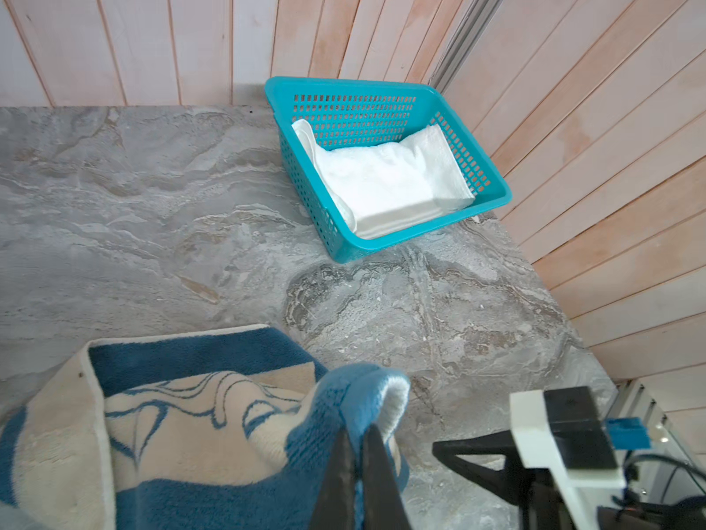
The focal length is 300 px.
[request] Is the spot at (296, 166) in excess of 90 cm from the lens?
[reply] no
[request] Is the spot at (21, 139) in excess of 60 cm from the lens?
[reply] no
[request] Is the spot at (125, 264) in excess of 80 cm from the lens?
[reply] no
